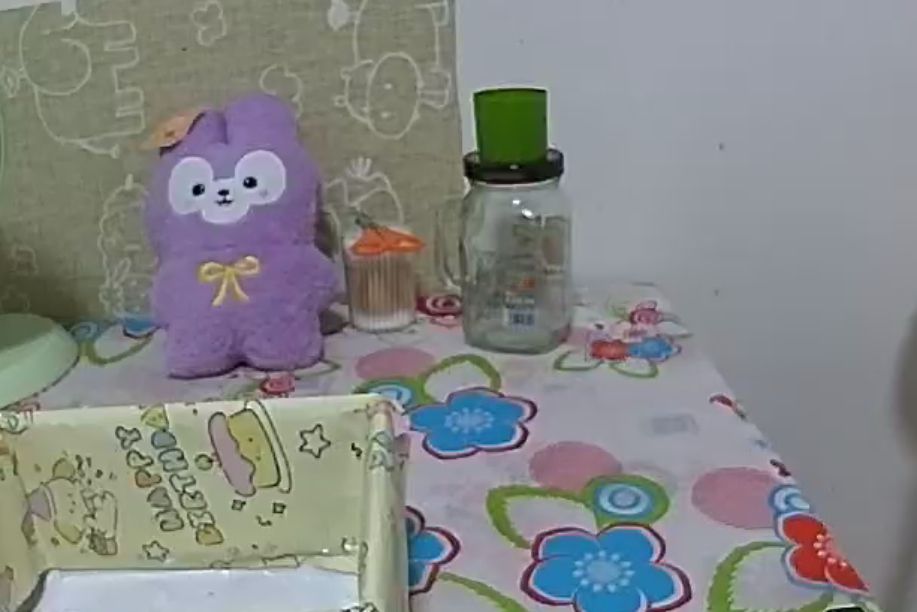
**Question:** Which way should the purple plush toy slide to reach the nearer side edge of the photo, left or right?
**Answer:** left

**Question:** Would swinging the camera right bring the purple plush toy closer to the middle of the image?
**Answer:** no

